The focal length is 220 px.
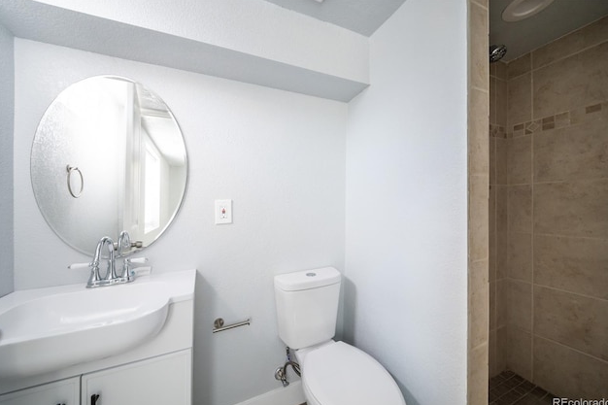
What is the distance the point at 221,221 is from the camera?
127 centimetres

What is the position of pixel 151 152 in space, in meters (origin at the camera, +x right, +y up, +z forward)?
(-0.79, 0.26, 1.15)

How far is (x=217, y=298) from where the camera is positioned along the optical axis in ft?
4.13

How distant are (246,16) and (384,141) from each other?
94 cm

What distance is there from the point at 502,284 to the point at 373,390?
4.67 ft

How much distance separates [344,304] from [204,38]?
1.76 meters

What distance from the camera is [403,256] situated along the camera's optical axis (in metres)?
1.12

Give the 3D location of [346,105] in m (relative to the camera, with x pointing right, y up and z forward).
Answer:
(0.31, 0.70, 1.59)

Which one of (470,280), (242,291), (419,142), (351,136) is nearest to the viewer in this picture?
(470,280)

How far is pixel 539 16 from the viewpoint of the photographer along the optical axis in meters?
1.24

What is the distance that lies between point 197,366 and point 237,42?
66.7 inches

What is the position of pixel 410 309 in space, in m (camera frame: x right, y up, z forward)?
(0.52, -0.53, 1.08)

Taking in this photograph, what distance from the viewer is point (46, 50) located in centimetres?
98

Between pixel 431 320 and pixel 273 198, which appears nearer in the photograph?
pixel 431 320

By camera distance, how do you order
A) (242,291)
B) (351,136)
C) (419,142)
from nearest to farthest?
(419,142) < (242,291) < (351,136)

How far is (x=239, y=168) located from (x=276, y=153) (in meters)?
0.25

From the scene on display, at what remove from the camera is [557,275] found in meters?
1.42

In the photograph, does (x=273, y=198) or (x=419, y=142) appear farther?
(x=273, y=198)

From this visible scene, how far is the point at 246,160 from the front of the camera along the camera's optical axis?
133 cm

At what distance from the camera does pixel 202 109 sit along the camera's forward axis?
1.23m

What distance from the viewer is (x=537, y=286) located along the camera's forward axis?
1.50 m

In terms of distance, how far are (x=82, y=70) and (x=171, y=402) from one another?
1.50m

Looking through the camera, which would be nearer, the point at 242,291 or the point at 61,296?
the point at 61,296
